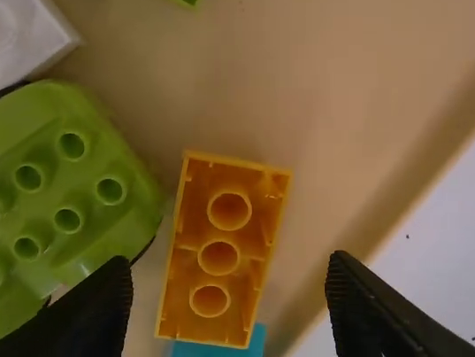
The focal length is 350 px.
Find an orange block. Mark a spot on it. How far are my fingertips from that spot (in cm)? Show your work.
Where the fingertips would meet: at (230, 273), depth ≈ 9.5 cm
Orange block: at (218, 255), depth ≈ 11.1 cm
Ahead = object depth - fingertip depth = 11.1 - 9.5 = 1.6 cm
Right of the fingertips ≈ -0.4 cm
Down from the fingertips ≈ 0.0 cm
Total distance = √(ahead² + right² + down²) = √(1.6² + (-0.4)² + 0.0²) = 1.6 cm
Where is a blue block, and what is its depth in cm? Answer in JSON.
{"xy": [257, 343], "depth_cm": 12.5}
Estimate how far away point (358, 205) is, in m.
0.130
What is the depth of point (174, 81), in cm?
11.6
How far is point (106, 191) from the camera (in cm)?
9.5
